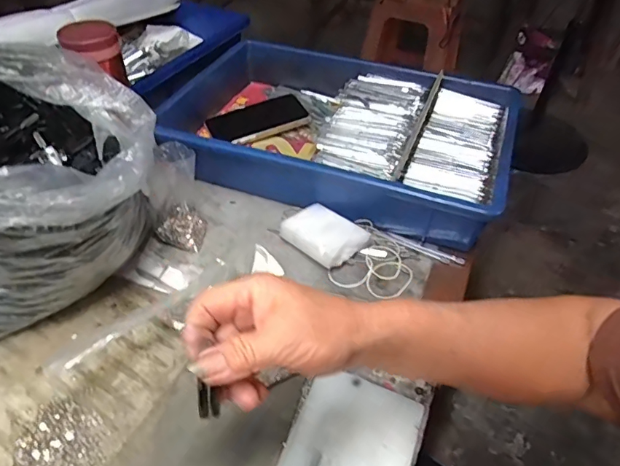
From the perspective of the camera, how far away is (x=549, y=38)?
1.862 metres

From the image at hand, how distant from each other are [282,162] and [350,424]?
0.279 metres

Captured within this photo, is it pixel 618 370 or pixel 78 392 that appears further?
pixel 78 392

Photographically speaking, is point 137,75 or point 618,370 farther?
point 137,75

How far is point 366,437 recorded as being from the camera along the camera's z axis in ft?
1.202

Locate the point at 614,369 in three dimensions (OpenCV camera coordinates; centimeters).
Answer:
(18.3, 8.2, 28.5)

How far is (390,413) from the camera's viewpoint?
0.378 meters

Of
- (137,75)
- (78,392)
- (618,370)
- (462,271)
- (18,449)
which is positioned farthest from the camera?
(137,75)

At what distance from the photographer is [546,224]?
1419 mm

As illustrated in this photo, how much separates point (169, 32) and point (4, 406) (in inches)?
25.73

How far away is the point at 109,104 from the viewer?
401 millimetres

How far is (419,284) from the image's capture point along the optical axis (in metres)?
0.493

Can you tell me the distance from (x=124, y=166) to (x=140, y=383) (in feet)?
0.616

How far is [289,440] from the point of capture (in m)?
0.369

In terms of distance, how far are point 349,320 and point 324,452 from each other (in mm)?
147

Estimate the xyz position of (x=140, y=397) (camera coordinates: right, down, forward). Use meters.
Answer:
(-0.144, 0.140, 0.393)

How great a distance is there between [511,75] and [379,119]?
5.140 ft

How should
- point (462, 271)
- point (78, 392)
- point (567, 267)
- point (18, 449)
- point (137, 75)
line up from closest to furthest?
point (18, 449) → point (78, 392) → point (462, 271) → point (137, 75) → point (567, 267)

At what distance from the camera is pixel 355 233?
50.3 cm

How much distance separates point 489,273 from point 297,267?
0.939 m

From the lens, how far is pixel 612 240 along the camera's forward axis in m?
1.377

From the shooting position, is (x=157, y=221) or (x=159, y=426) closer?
(x=159, y=426)

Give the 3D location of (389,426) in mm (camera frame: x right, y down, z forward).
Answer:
(63, 154, 372)
